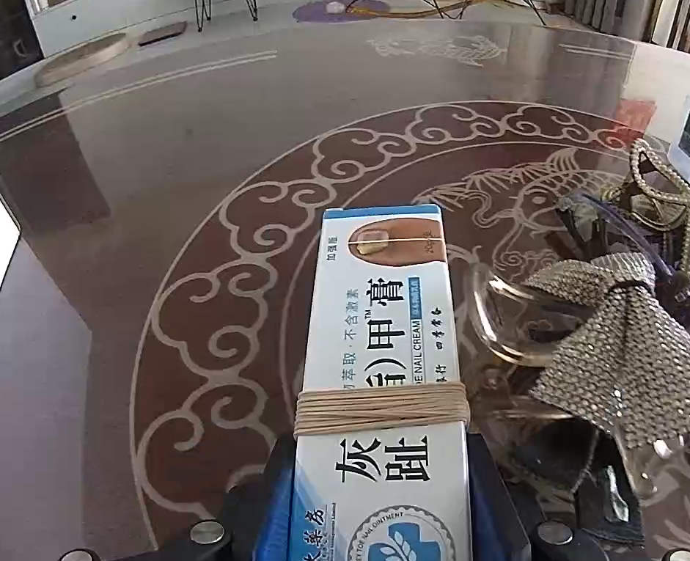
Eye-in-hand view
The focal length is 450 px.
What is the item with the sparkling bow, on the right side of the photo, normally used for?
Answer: Holding hair in place
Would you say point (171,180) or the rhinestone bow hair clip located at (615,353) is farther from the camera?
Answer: point (171,180)
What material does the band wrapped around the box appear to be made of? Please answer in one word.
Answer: Rubber
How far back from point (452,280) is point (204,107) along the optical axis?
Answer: about 121 millimeters
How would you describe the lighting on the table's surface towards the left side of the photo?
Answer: Bright, with glossy reflections
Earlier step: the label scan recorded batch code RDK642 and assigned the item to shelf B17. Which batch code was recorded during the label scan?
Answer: The recorded batch code was RDK642.
